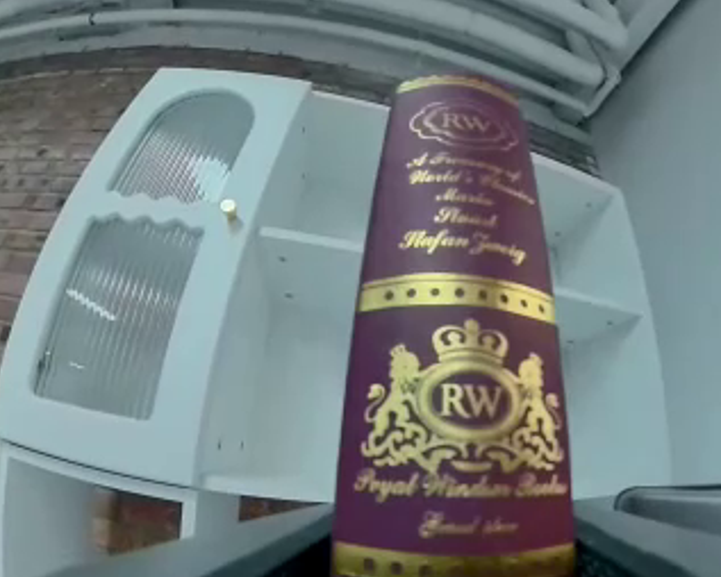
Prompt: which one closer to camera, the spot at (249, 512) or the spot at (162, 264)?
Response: the spot at (162, 264)

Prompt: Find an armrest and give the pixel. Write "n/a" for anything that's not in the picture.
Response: n/a

